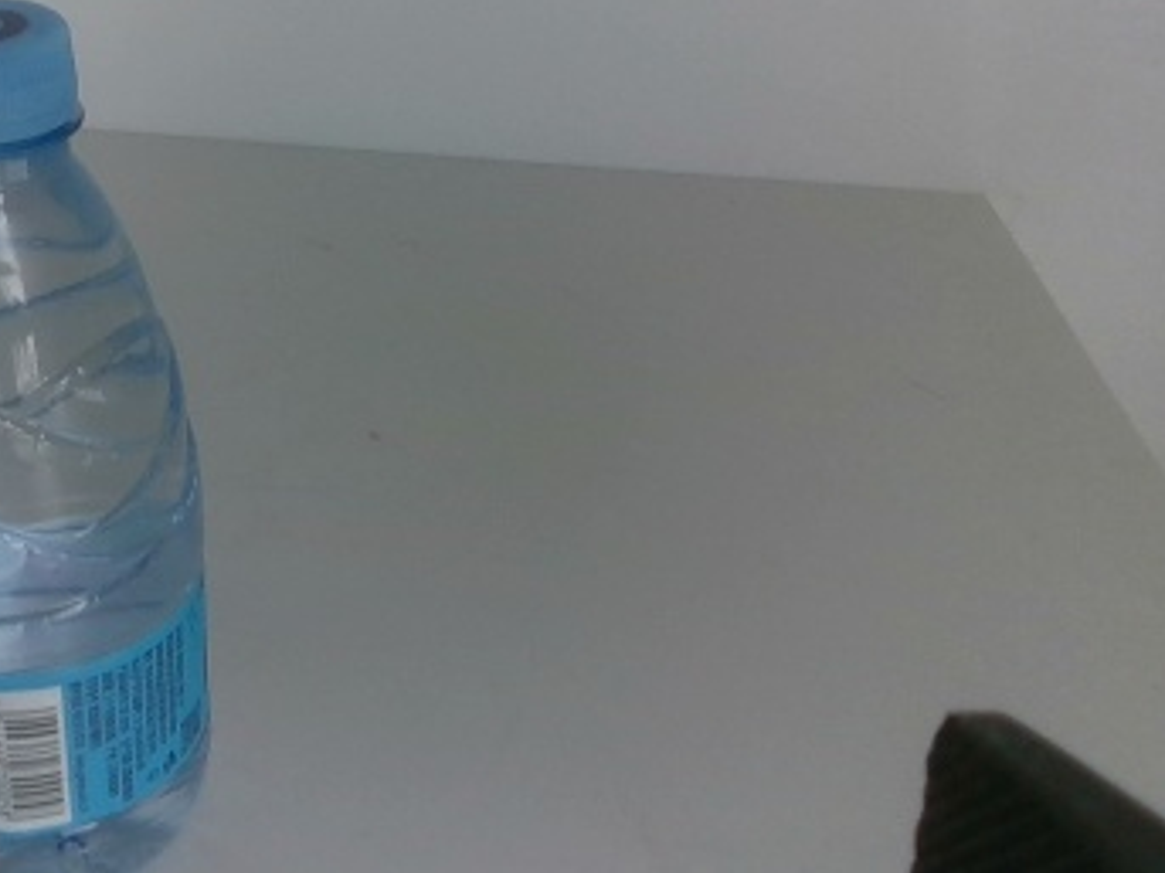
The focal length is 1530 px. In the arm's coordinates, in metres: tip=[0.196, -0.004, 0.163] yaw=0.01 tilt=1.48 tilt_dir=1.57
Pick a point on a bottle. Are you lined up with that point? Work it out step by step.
Bottle: pixel (15, 460)
Where the gripper would land if it went straight down: below the image
Offset right in the image ≈ -0.062 m
Offset up in the image ≈ 0.121 m
Image right, in the arm's axes = (cos(yaw), sin(yaw)) = (cos(0.01), sin(0.01)) = (1.000, 0.010)
Image up, in the arm's axes = (-sin(yaw), cos(yaw)) = (-0.010, 1.000)
Move = offset right × image right + offset up × image up = -0.062 × (1.000, 0.010) + 0.121 × (-0.010, 1.000) = (-0.063, 0.120) m
Target = tip + move = (0.196, -0.004) + (-0.063, 0.120) = (0.133, 0.116) m
Length of the move = √((-0.063)² + 0.120²) = 0.136 m
Lined up (within 0.02 m)? 0.136 ≥ 0.02, so no
